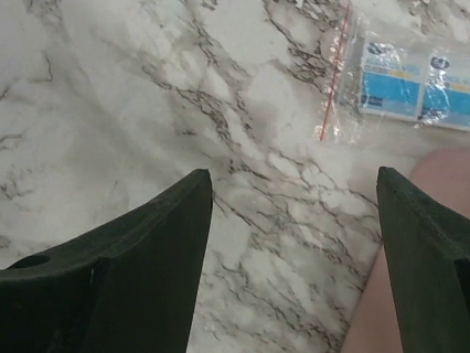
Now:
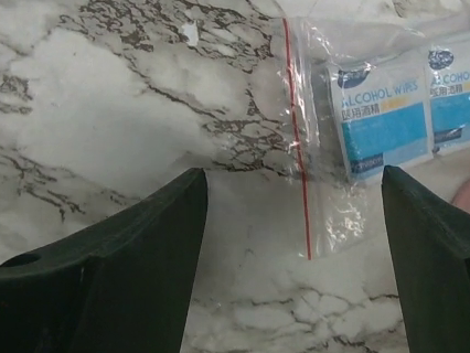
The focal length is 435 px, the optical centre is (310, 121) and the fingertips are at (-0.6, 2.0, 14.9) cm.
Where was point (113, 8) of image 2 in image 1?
out of view
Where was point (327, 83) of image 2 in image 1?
[362, 48]
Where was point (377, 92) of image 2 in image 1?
[391, 63]
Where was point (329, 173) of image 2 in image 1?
[347, 102]
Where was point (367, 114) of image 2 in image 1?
[380, 72]
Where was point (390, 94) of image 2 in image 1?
[398, 68]
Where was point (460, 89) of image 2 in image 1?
[447, 86]
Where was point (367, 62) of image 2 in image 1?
[390, 44]
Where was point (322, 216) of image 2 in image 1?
[335, 123]
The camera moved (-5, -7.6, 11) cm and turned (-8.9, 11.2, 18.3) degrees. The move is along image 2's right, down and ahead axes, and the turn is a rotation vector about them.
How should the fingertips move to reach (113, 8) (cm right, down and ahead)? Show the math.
In image 1: out of view, so can't triangulate
Depth by eye ≈ 14.3 cm
Right of the camera ≈ -6.6 cm
Down from the camera ≈ -3.8 cm
Offset = (right, down, depth) − fingertips = (-6.6, -3.8, 14.3) − (-0.6, 2.0, 14.9) = (-6.0, -5.8, -0.6) cm
Would the fingertips close on that exact spot? no
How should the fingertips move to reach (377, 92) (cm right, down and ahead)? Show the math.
In image 1: (391, 63)
Lens distortion: small
Without the rotation = (391, 63) rotated by (8.9, -11.2, -18.3) degrees = (274, -15)
Parallax in y = -15 − 92 = -107 px
Pixels from centre = -15 − 121 = -136 px
Depth = (focal length × move down − pixels from centre × move ahead) / parallax = (435 × (-7.6) − (-136) × 11) / (-107) = (-3306 − (-1496)) / (-107) = -1810 / (-107) = 16.9 cm
Right of the camera = (x − centre x) × depth / focal length = (377 − 310) × 16.9 / 435 = 2.6 cm
Down from the camera = (y − centre y) × depth / focal length = (92 − 121) × 16.9 / 435 = -1.1 cm
Offset = (right, down, depth) − fingertips = (2.6, -1.1, 16.9) − (-0.6, 2.0, 14.9) = (3.2, -3.1, 2.0) cm
Would the fingertips close on that exact spot? no
